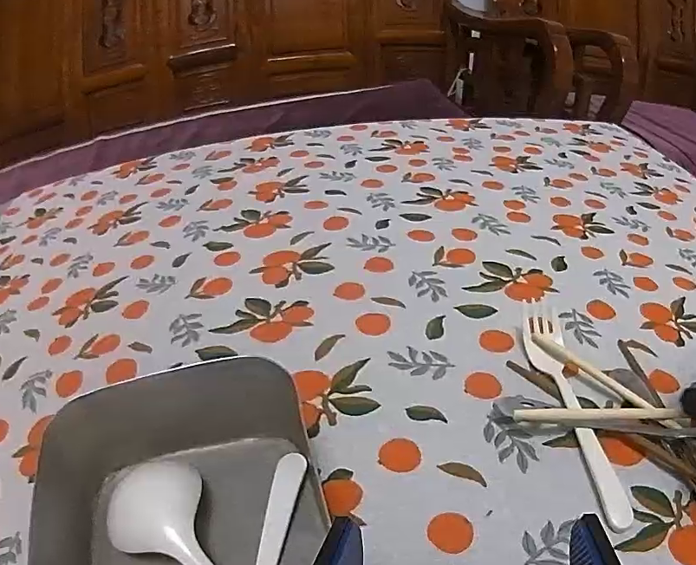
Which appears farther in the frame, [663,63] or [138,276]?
[663,63]

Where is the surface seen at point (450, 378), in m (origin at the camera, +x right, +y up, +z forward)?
(0.057, -0.054, 0.292)

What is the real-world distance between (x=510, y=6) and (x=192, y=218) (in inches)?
44.56

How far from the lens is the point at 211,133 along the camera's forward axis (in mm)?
1035

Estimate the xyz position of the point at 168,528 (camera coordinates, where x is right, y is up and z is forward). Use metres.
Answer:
(-0.080, -0.097, 0.200)

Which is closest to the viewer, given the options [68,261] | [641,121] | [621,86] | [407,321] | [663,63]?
[407,321]

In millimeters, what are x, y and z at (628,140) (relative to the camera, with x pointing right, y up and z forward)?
(377, 217, 659)

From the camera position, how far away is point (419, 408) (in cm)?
27.5

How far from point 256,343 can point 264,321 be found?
0.025 meters

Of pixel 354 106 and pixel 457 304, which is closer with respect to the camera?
pixel 457 304

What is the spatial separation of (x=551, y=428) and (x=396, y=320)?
12.1 cm

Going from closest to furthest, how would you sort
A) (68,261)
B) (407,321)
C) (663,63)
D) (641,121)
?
(407,321), (68,261), (641,121), (663,63)

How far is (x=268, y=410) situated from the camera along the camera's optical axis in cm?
24.5

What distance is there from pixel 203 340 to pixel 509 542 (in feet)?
0.725

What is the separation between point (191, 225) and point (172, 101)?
855 millimetres

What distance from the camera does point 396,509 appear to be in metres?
0.225

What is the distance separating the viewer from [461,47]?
1.140 meters

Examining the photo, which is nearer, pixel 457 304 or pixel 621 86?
pixel 457 304

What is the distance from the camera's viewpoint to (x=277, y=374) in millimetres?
229

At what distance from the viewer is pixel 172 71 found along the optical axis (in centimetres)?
115.3

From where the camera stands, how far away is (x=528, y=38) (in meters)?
0.813

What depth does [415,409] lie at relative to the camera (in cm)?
27.4

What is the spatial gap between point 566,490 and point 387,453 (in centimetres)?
9.0
